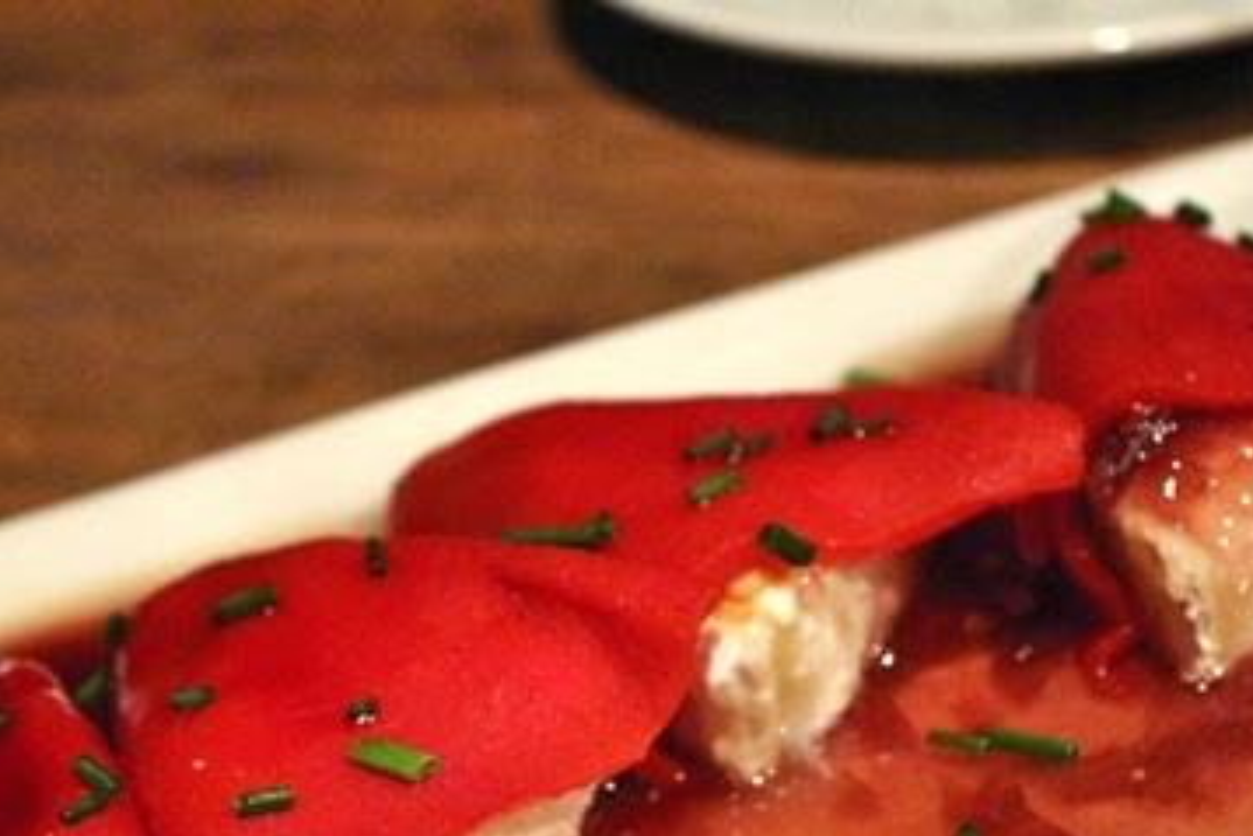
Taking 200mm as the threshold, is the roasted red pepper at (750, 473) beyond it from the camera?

Yes.

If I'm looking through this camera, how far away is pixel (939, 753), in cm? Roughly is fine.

34cm.

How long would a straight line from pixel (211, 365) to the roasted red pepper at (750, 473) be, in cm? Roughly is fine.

13cm.

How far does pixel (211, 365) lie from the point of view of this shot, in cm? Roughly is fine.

46cm.

